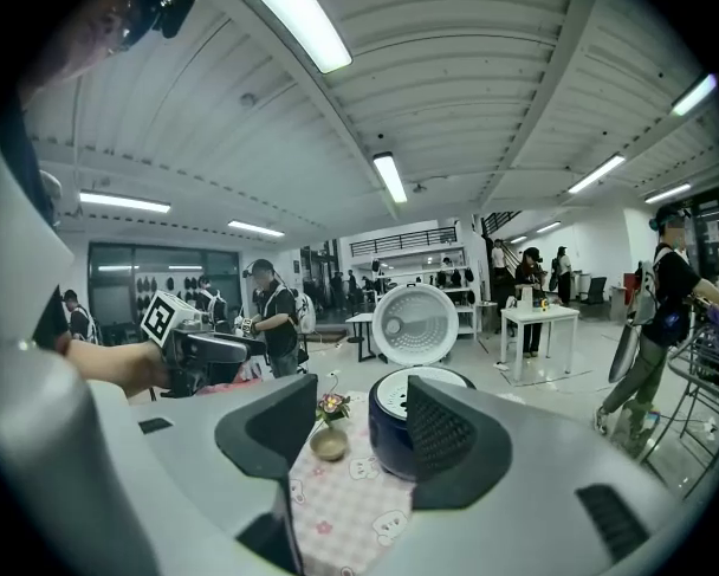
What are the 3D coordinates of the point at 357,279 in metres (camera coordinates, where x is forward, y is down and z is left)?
(4.211, -0.197, 0.043)

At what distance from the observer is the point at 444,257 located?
3601mm

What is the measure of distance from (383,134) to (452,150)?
975mm

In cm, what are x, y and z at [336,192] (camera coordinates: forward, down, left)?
(279.8, -161.3, 39.4)

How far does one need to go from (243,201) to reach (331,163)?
1.691 m

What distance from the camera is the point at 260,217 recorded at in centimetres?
325.2

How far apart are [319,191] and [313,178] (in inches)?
14.17

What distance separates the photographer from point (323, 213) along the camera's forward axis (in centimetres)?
351.3

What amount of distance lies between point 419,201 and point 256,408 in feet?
13.150

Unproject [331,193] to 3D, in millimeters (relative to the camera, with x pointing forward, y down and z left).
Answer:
(2807, -1597, 475)

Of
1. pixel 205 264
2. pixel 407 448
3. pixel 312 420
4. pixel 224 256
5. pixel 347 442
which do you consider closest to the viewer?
pixel 312 420

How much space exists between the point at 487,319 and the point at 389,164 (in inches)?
132.83

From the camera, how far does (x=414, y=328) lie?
54.9 cm

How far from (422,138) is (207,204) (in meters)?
3.377

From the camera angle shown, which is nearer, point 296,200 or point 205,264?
point 296,200

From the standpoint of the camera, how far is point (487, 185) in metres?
2.577

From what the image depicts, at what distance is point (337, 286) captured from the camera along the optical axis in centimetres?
436.2

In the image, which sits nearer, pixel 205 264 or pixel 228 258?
pixel 205 264

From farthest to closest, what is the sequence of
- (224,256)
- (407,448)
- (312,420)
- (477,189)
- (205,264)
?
(224,256), (205,264), (477,189), (407,448), (312,420)

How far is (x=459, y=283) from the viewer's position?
3.160 metres

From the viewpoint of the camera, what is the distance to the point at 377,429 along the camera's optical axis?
33.7 centimetres

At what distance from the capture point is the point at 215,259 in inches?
147.16
